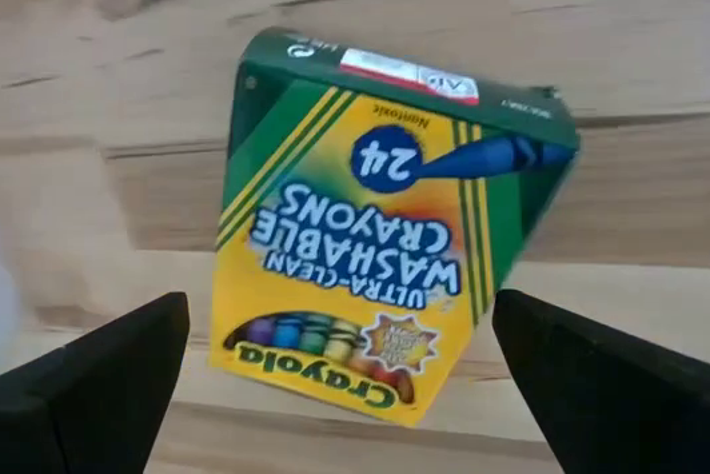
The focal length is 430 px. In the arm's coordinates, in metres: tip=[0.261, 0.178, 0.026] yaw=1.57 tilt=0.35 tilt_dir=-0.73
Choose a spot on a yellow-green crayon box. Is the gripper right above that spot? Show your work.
Yellow-green crayon box: pixel (385, 234)
Going straight down, the gripper lands at: (349, 304)
Offset right in the picture ≈ 0.007 m
Offset up in the picture ≈ 0.021 m
Picture right, in the arm's axes = (cos(yaw), sin(yaw)) = (cos(1.57), sin(1.57)) = (0.001, 1.000)
Picture up, in the arm's axes = (-sin(yaw), cos(yaw)) = (-1.000, 0.001)
Move = offset right * picture right + offset up * picture up = 0.007 * (0.001, 1.000) + 0.021 * (-1.000, 0.001) = (-0.021, 0.007) m
Target = tip + move = (0.261, 0.178) + (-0.021, 0.007) = (0.240, 0.185) m
Distance to move = sqrt((-0.021)^2 + 0.007^2) = 0.022 m
Lined up (within 0.02 m)? 0.022 >= 0.02, so no
